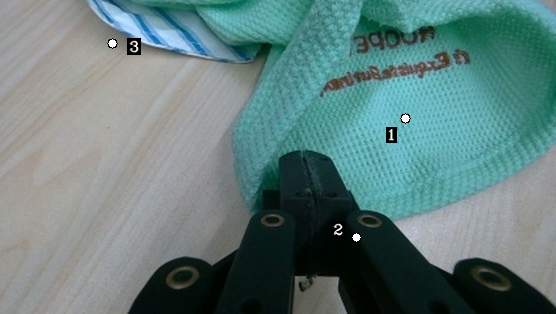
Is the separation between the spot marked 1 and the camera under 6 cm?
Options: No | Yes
No
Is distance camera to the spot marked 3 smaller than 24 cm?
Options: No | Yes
Yes
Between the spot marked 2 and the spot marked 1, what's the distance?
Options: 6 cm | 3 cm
6 cm
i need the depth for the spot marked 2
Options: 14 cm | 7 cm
7 cm
